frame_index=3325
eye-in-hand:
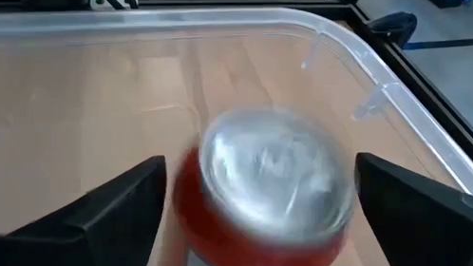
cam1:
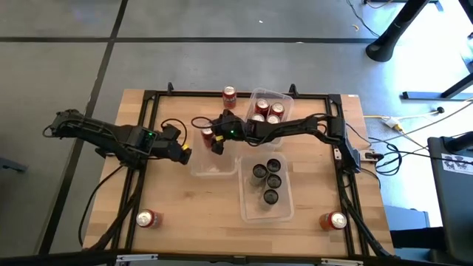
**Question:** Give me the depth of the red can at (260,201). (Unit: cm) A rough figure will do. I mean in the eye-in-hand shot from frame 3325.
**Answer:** 9 cm

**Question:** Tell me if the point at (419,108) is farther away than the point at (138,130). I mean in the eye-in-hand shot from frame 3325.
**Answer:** yes

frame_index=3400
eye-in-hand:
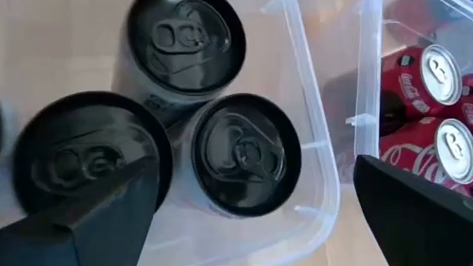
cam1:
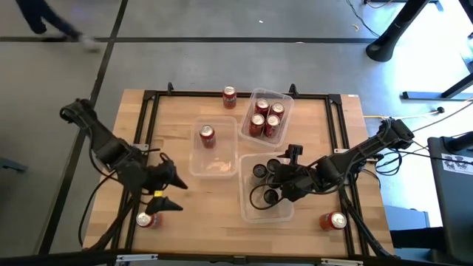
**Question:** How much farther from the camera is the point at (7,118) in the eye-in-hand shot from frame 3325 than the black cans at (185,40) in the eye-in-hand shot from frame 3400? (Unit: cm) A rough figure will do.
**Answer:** 9 cm

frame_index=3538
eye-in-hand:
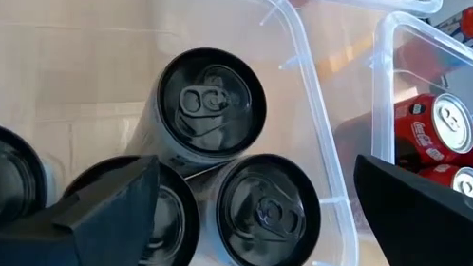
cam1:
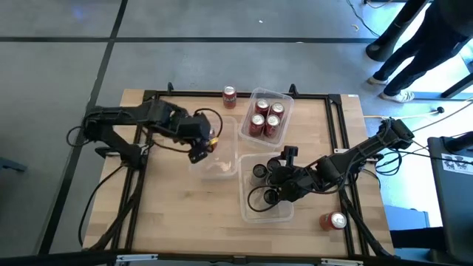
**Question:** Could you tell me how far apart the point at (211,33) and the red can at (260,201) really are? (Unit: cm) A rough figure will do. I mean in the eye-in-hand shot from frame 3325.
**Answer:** 28 cm

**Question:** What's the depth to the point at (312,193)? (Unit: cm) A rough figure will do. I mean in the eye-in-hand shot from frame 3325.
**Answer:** 9 cm

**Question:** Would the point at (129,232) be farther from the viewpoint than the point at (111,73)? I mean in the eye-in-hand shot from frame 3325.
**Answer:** no

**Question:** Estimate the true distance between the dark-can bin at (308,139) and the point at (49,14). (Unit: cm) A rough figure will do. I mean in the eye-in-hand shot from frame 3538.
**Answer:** 26 cm

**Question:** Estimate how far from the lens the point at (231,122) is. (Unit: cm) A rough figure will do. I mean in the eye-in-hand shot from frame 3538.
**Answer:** 15 cm

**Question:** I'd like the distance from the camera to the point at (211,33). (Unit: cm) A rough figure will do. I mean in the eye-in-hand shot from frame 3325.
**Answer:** 33 cm

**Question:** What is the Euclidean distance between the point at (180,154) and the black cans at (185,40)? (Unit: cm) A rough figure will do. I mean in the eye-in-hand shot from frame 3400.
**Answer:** 5 cm

